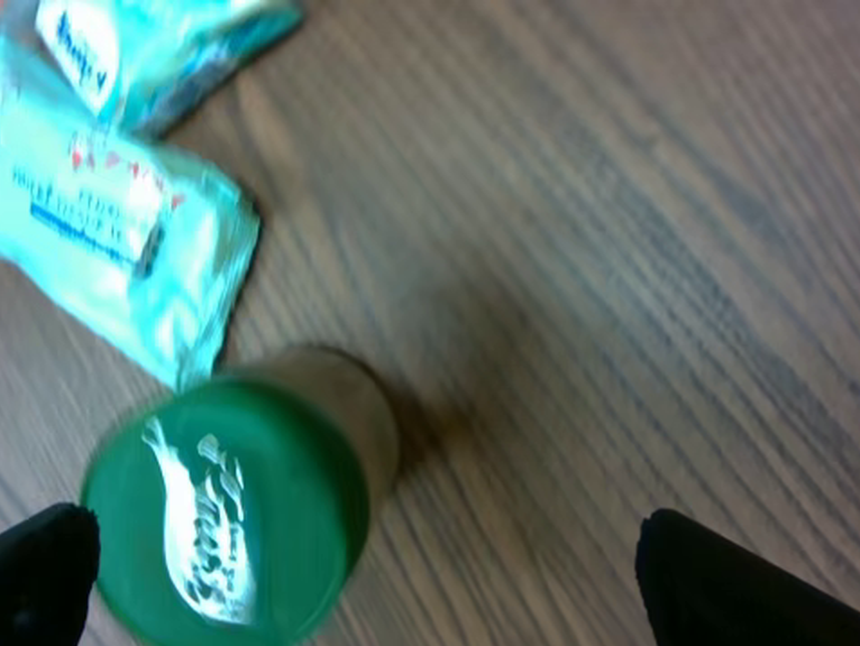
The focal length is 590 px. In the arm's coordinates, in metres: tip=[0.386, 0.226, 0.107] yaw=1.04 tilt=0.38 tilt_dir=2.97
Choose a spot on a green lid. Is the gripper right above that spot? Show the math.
Green lid: pixel (256, 459)
Going straight down, the gripper lands at: (416, 399)
Offset right in the image ~ -0.027 m
Offset up in the image ~ 0.005 m (as if seen from straight overhead; perspective puts the point's pixel below the landing spot)
Image right, in the arm's axes = (cos(yaw), sin(yaw)) = (cos(1.04), sin(1.04)) = (0.506, 0.862)
Image up, in the arm's axes = (-sin(yaw), cos(yaw)) = (-0.862, 0.506)
Move = offset right * image right + offset up * image up = -0.027 * (0.506, 0.862) + 0.005 * (-0.862, 0.506) = (-0.018, -0.021) m
Target = tip + move = (0.386, 0.226) + (-0.018, -0.021) = (0.368, 0.205) m
Length of the move = sqrt((-0.018)**2 + (-0.021)**2) = 0.028 m
Lined up (within 0.02 m)? 0.028 >= 0.02, so no
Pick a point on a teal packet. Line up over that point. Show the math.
Teal packet: pixel (116, 215)
Going straight down, the gripper lands at: (416, 399)
Offset right in the image ~ -0.096 m
Offset up in the image ~ 0.063 m
Image right, in the arm's axes = (cos(yaw), sin(yaw)) = (cos(1.04), sin(1.04)) = (0.506, 0.862)
Image up, in the arm's axes = (-sin(yaw), cos(yaw)) = (-0.862, 0.506)
Move = offset right * image right + offset up * image up = -0.096 * (0.506, 0.862) + 0.063 * (-0.862, 0.506) = (-0.103, -0.051) m
Target = tip + move = (0.386, 0.226) + (-0.103, -0.051) = (0.283, 0.175) m
Length of the move = sqrt((-0.103)**2 + (-0.051)**2) = 0.115 m
Lined up to begin with (within 0.02 m)? 0.115 >= 0.02, so no
